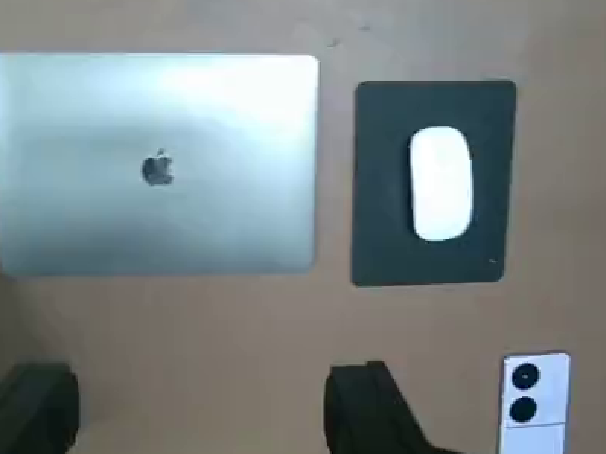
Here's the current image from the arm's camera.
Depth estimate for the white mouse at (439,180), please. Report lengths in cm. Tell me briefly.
58.2 centimeters.
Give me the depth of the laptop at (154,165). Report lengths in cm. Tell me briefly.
55.1 centimeters or so.
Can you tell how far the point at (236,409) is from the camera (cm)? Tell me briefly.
Somewhere near 63.3 centimeters.
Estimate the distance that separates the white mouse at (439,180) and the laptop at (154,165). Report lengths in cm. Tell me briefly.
It comes to 27.4 centimeters.
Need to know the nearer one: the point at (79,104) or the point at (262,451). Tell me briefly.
It's the point at (79,104).
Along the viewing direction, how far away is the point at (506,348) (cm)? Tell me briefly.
66.8 centimeters, roughly.
